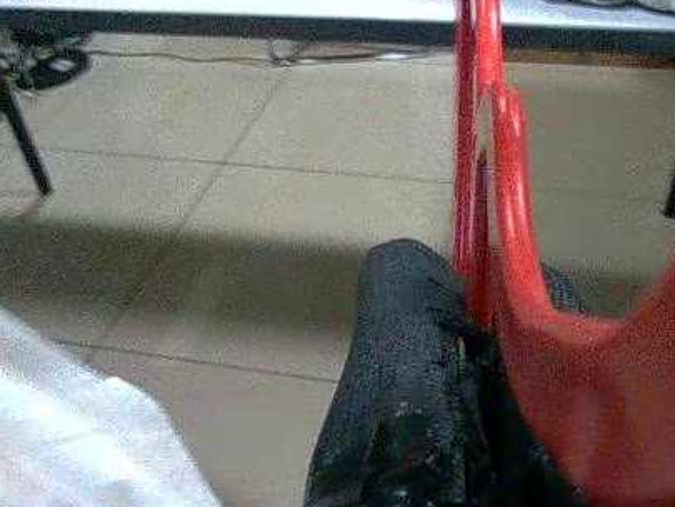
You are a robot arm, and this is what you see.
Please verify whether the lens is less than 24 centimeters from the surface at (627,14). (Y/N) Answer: N
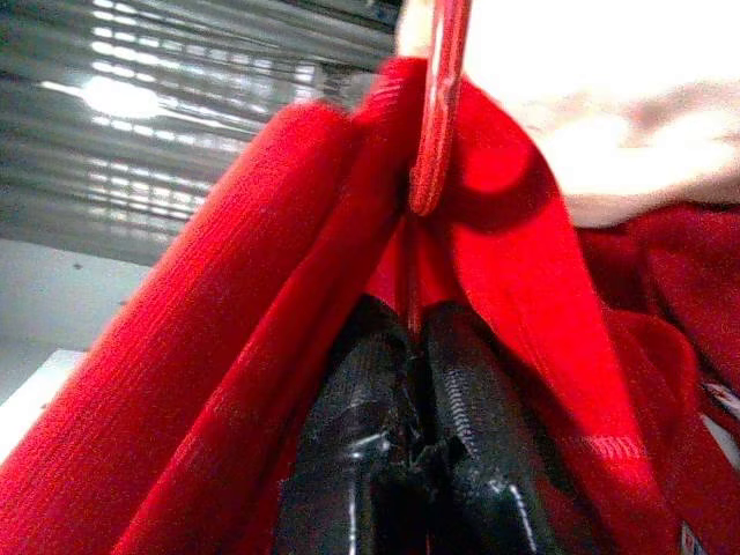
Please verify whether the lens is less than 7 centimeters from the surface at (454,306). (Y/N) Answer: N
